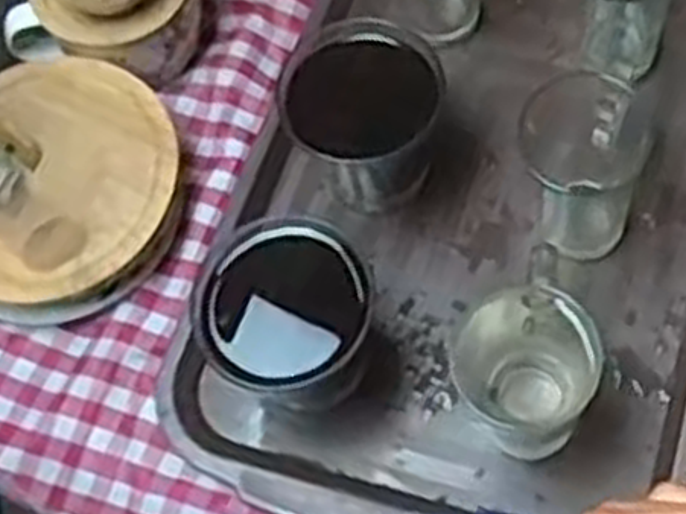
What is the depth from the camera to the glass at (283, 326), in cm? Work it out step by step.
Edge pixels: (295, 220), (294, 409)
Real span parallel to the image plane ≈ 10.3 cm
Span in pixels = √((295 - 294)² + (409 - 220)²) = 189 px
Focal length ≈ 1180 px
Distance = focal length · real span / span in pixels = 1180 · 10.3 / 189 = 64.3 cm
